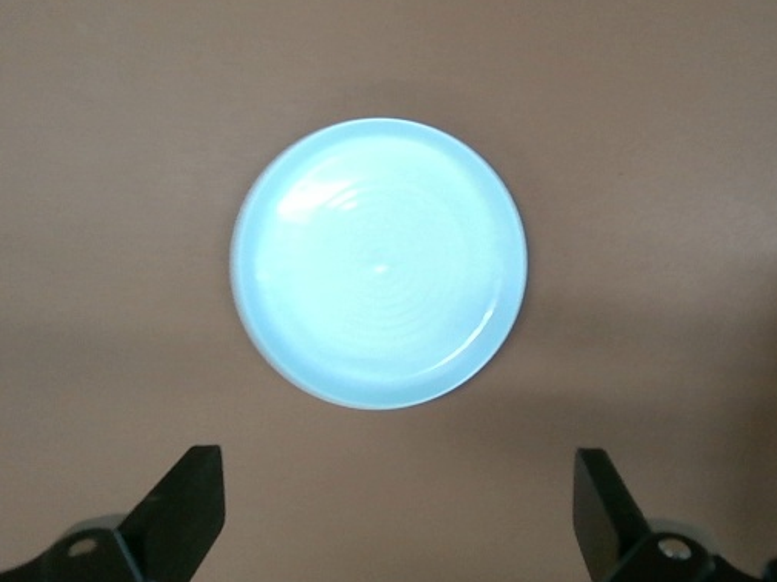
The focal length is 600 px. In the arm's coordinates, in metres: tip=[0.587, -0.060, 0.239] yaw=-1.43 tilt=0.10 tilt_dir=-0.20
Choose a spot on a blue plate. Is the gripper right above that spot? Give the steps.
Blue plate: at (379, 262)
Going straight down, the gripper lands at: (410, 350)
Offset right in the image ≈ -0.019 m
Offset up in the image ≈ 0.058 m
Image right, in the arm's axes = (cos(yaw), sin(yaw)) = (cos(-1.43), sin(-1.43)) = (0.140, -0.990)
Image up, in the arm's axes = (-sin(yaw), cos(yaw)) = (0.990, 0.140)
Move = offset right × image right + offset up × image up = -0.019 × (0.140, -0.990) + 0.058 × (0.990, 0.140) = (0.055, 0.027) m
New position = tip + move = (0.587, -0.060) + (0.055, 0.027) = (0.642, -0.033) m
Distance to move = √(0.055² + 0.027²) = 0.061 m
Lined up (within 0.02 m)? 0.061 ≥ 0.02, so no
